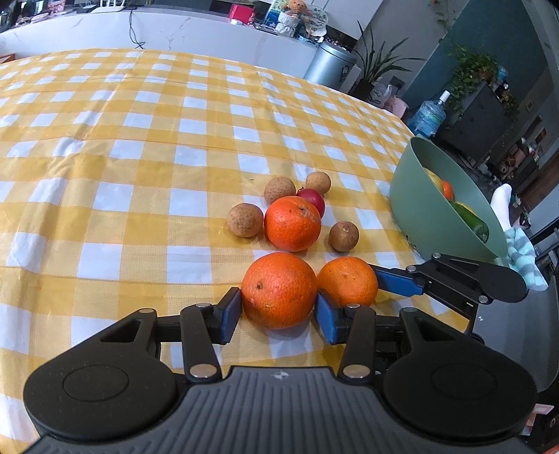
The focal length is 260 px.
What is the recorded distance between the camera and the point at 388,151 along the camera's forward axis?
0.425 meters

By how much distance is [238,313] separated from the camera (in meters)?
0.133

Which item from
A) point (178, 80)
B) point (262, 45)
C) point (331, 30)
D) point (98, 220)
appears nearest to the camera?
point (98, 220)

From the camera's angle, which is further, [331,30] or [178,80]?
[331,30]

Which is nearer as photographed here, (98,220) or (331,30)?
(98,220)

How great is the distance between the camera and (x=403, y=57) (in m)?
1.690

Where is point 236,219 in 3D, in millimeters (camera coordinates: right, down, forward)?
(-31, -10, 182)

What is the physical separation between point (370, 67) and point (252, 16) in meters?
0.983

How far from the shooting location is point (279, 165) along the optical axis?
0.266 meters

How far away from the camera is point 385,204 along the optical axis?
0.305 m

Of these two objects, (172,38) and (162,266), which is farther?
(172,38)

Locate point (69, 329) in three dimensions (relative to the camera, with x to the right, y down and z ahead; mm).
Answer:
(-121, 55, 105)

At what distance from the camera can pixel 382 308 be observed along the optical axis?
0.682ft

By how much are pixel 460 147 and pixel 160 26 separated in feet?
10.228

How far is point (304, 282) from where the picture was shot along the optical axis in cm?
13.7

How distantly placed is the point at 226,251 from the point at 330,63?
1.542 metres

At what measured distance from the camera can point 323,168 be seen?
0.296 metres

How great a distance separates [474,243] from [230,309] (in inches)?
9.11

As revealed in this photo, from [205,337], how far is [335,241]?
0.513 feet

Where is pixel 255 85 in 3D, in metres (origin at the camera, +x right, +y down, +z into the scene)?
(-0.041, -0.240, 0.375)

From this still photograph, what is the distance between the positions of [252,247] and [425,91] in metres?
2.759

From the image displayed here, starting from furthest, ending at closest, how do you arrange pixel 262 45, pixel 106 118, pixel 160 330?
pixel 262 45, pixel 106 118, pixel 160 330

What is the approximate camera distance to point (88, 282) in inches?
5.00
